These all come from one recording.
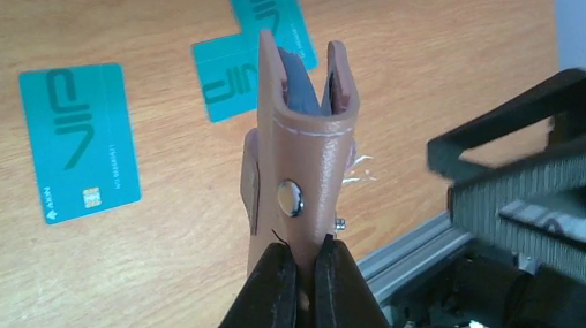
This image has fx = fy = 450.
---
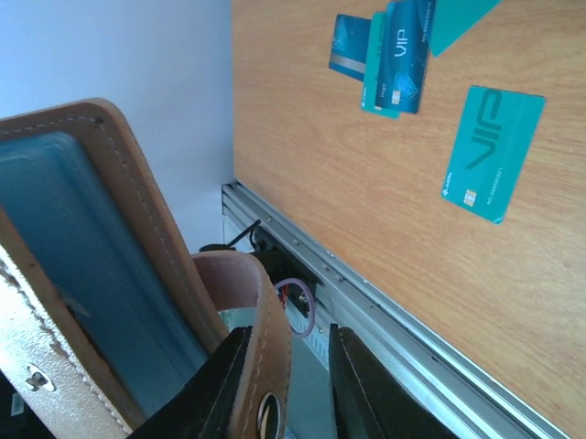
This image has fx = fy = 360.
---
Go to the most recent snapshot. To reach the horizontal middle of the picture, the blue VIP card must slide left.
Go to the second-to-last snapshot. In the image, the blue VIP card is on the left.
